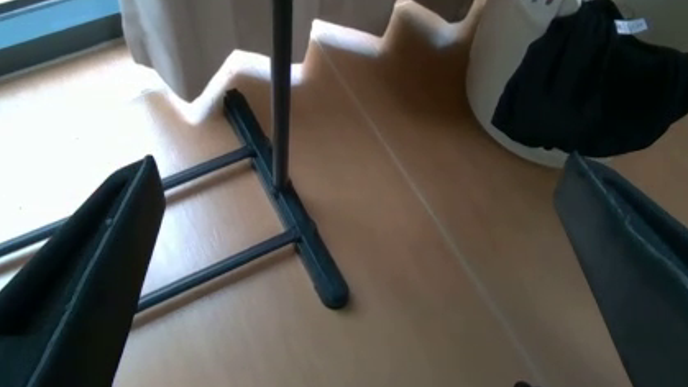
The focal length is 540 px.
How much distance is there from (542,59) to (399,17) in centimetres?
46.5

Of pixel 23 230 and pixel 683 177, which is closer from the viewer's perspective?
pixel 23 230

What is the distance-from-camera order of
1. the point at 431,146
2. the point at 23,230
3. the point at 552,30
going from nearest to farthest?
the point at 552,30, the point at 23,230, the point at 431,146

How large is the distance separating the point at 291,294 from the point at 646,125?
19.83 inches

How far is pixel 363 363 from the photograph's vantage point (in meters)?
0.74

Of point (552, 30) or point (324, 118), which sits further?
point (324, 118)

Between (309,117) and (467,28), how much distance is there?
1.230ft

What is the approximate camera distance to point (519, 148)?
890 mm

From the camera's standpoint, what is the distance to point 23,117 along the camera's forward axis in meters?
0.84

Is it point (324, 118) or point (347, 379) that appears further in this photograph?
point (324, 118)

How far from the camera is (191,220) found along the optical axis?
2.625 feet

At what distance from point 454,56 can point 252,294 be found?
0.58 meters

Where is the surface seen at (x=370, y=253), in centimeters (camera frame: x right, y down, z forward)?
(3.8, 8.9, 81.3)

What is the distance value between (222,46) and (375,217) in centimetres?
36.5

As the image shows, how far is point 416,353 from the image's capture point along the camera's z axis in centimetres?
75.1

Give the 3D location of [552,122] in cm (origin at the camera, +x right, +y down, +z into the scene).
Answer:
(25.4, -8.8, 66.9)

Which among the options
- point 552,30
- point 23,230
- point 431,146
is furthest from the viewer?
point 431,146

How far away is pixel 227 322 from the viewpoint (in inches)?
29.12

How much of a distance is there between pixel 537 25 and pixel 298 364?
53.6cm

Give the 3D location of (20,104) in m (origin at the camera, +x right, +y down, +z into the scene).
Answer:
(-0.529, -0.147, 0.852)

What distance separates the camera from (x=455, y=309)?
0.79 metres

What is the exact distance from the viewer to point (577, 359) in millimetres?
772

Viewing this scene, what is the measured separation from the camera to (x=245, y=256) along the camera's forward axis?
30.39 inches
